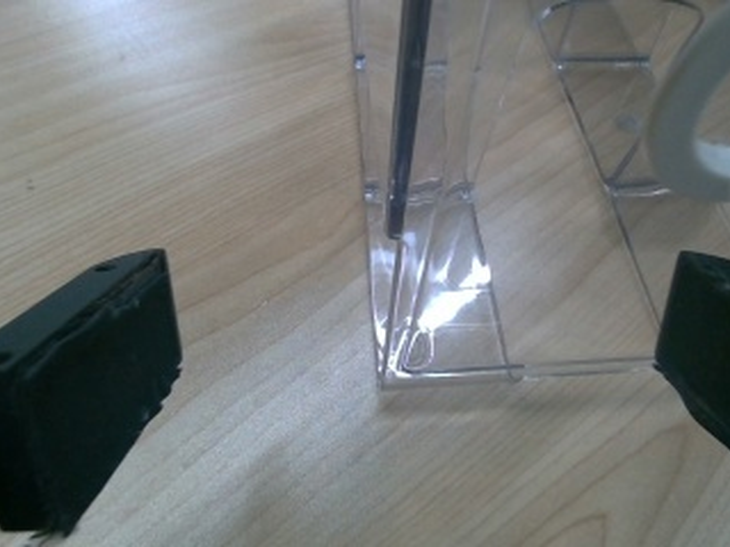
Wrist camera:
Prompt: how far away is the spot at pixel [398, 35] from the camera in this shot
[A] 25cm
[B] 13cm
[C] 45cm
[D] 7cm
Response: A

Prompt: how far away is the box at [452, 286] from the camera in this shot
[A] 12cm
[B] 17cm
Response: B

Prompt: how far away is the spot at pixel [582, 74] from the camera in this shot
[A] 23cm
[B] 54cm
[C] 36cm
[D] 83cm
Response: A

